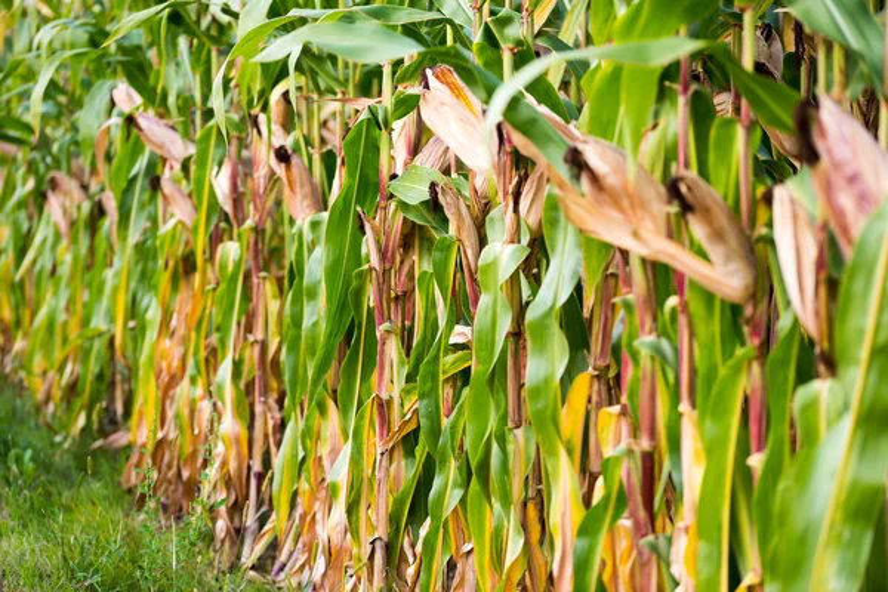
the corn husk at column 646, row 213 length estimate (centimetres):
28
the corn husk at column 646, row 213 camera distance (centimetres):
138
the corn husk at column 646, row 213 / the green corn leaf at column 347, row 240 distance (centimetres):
58
